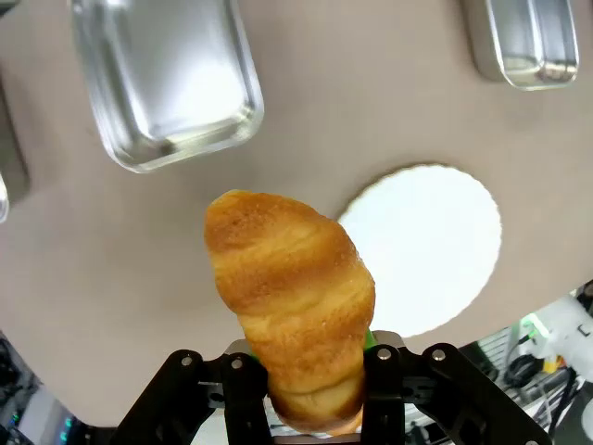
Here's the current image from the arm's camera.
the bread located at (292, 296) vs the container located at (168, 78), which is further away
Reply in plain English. Of the bread located at (292, 296) and the container located at (168, 78), the one with the larger depth is the container.
